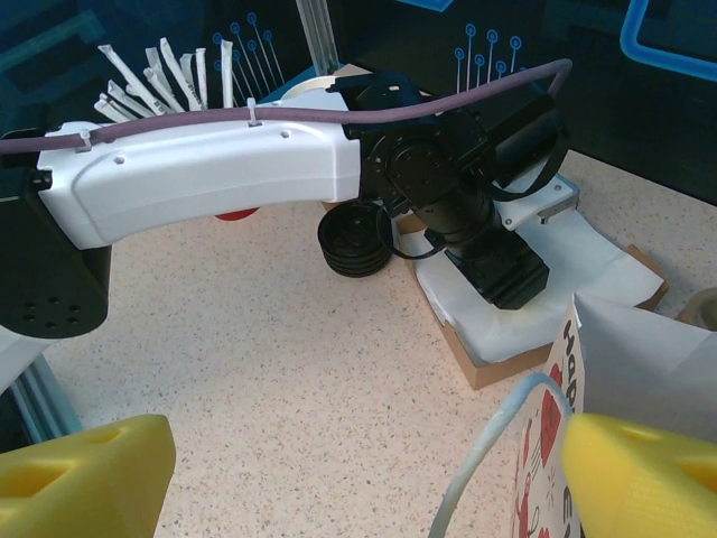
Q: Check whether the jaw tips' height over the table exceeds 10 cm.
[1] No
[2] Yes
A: 2
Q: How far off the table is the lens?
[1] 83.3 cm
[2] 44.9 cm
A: 2
